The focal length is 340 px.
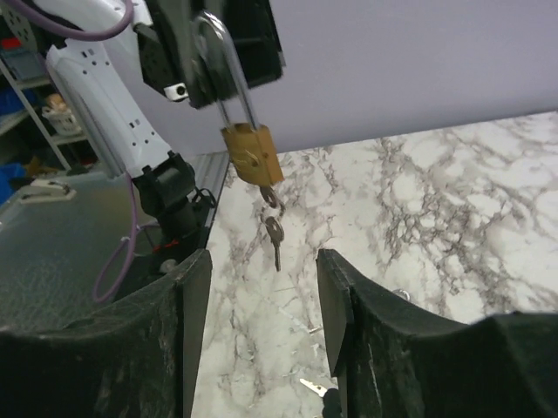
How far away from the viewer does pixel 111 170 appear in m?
0.84

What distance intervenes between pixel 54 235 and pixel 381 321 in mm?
789

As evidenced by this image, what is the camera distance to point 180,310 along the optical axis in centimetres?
9.4

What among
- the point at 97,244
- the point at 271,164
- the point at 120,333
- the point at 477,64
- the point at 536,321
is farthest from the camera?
the point at 477,64

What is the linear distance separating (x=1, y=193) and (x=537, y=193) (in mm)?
1486

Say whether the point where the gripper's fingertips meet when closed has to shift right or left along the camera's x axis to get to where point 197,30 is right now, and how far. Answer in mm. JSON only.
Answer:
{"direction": "left", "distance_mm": 30}

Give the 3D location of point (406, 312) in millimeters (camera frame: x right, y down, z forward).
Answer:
(29, 23, 78)

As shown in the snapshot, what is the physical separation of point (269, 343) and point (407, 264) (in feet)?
0.70

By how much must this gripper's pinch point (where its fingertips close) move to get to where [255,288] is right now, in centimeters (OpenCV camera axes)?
(-3.0, 9.3, 33.9)

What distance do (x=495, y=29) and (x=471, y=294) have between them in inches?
20.93

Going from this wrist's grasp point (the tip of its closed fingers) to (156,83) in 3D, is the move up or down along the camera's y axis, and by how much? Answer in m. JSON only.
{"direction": "up", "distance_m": 0.142}

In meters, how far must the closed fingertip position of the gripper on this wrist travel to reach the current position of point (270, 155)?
0.04

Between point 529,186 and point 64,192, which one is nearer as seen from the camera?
point 529,186

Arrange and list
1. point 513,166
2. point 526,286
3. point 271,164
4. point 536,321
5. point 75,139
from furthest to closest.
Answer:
1. point 75,139
2. point 513,166
3. point 526,286
4. point 271,164
5. point 536,321

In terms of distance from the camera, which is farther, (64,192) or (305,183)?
(64,192)

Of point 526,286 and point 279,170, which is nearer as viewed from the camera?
point 279,170

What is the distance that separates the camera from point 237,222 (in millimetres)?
617

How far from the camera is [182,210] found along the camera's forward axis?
0.57 meters

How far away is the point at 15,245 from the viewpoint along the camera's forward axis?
692 mm

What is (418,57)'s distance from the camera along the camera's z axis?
68.0 cm

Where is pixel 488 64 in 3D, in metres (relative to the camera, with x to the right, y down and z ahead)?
(0.419, -0.294, 0.683)

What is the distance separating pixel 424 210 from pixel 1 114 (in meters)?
2.68

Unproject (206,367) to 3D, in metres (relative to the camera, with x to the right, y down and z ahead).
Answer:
(-0.089, 0.188, 0.406)

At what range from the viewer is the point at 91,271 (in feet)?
1.90

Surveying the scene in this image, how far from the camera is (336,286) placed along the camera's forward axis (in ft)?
0.32

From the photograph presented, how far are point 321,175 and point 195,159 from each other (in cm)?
33.5

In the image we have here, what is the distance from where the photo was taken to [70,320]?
0.50 meters
